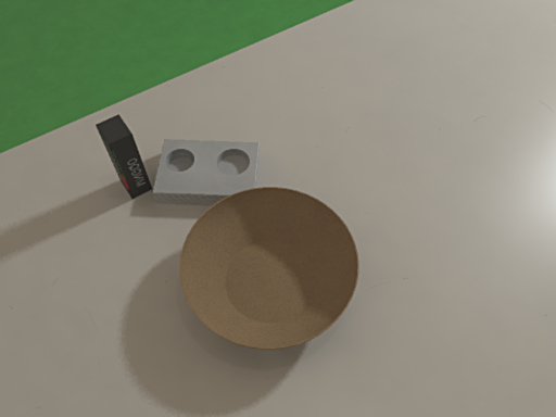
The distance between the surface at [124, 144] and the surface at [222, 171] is 0.105 metres.
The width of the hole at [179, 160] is 0.029 metres.
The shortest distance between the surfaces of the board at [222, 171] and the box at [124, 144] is 0.007 metres.
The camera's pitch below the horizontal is 57°.
